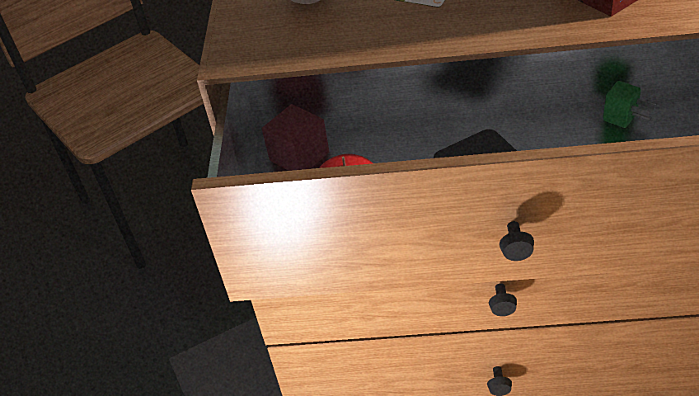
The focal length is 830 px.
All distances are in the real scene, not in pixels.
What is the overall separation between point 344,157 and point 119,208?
1659 millimetres

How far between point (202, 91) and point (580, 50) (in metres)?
0.374

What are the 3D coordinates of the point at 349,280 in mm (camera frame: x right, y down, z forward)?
(0, 72, 726)

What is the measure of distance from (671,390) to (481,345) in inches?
10.36

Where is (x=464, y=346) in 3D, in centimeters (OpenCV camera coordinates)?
(12.6, 16.2, 90.6)

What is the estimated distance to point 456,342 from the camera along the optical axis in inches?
35.48

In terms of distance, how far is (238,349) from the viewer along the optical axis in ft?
4.202

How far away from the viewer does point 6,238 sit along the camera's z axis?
262.8 centimetres

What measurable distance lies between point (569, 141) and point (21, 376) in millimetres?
1878

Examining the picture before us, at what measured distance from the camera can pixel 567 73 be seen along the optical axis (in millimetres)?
842

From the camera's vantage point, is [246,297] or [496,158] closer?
[496,158]

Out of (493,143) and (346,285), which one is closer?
(346,285)

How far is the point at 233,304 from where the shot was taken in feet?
7.682

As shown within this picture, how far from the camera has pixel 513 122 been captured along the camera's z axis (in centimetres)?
87.0

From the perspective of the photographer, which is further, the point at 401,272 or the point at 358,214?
the point at 401,272

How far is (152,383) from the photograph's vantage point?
2.189 m

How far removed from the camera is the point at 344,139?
881 millimetres

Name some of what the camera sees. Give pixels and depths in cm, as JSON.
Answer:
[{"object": "block", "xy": [296, 139], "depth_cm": 82.1}, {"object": "plug", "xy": [625, 105], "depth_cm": 82.3}]
